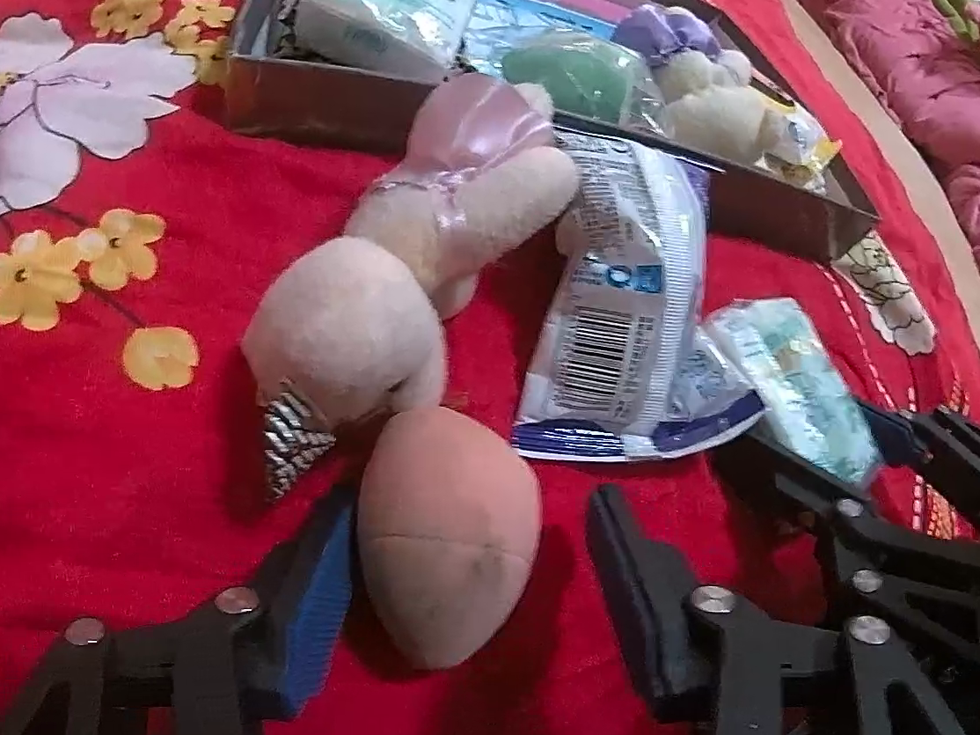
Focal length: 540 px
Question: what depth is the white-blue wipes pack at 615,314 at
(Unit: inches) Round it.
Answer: The depth is 6 in.

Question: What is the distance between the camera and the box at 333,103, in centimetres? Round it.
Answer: 15 cm.

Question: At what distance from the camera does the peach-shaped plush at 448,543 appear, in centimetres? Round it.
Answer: The camera is 9 cm from the peach-shaped plush at 448,543.

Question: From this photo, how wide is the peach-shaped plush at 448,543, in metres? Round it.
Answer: My estimate is 0.04 m.

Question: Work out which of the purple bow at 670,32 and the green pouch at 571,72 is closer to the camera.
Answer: The green pouch, by the look of it.

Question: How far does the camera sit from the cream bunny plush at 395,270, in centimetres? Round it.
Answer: Roughly 10 cm.

